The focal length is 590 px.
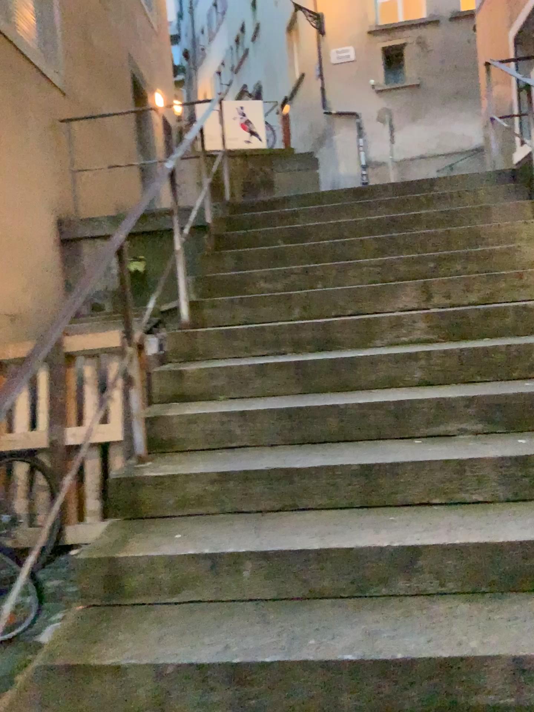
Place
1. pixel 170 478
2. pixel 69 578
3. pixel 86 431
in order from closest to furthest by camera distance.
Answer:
pixel 170 478, pixel 69 578, pixel 86 431

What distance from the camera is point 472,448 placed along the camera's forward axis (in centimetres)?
216

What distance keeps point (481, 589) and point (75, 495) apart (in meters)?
2.43

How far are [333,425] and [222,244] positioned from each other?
2124mm

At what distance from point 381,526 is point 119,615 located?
0.86 metres

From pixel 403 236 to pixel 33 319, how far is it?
9.00 feet

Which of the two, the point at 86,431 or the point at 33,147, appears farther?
the point at 33,147

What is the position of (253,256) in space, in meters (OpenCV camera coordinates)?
(-0.08, -0.61, 3.93)

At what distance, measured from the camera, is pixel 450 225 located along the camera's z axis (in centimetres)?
404

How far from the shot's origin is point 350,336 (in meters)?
2.97

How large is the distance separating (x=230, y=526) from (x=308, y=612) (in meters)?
0.42

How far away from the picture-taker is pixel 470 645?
59.7 inches

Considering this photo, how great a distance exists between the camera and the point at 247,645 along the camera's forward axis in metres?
1.58

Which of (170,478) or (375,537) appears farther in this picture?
(170,478)

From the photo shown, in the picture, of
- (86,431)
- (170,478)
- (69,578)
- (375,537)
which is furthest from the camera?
(86,431)

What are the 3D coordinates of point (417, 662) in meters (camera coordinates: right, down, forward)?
(0.39, 0.80, 1.50)

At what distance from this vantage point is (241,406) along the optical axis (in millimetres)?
2598

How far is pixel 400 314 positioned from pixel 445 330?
0.28 m

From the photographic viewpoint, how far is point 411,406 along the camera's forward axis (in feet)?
7.98

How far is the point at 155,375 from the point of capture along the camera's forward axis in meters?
2.86

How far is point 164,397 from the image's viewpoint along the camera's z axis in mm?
2744

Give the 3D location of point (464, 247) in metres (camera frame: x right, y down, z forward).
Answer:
(1.26, -0.64, 3.74)

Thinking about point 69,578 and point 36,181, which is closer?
point 69,578
